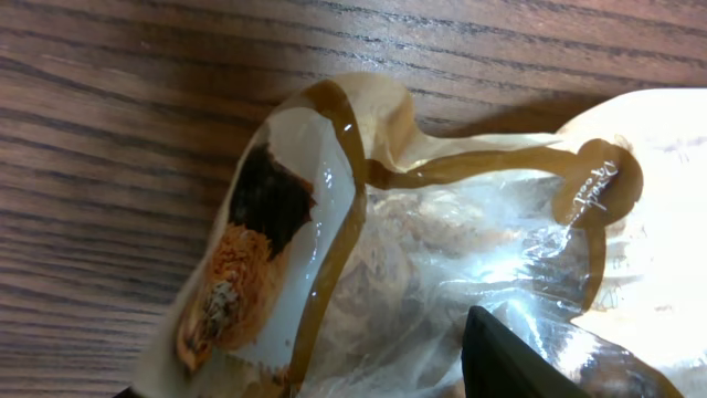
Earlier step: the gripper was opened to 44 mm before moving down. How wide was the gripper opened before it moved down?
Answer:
The gripper was opened to 44 mm.
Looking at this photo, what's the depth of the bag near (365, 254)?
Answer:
roughly 9.8 cm
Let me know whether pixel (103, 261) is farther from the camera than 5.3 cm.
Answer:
yes
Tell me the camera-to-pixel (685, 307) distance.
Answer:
roughly 12.7 cm
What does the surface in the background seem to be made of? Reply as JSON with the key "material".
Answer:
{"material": "wood or a wood-look finish"}
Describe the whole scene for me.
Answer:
A shiny, crinkled package with a clear plastic section, cream areas and brown-gold borders lies on a dark brown surface with a wood grain. A picture in orange-brown and black is printed on its left side. A black object, probably part of the gripper, pokes in at the bottom edge.
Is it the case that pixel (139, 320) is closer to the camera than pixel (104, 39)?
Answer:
no
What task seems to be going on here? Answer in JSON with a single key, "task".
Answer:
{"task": "probably grasping or handling a plastic package on a table"}
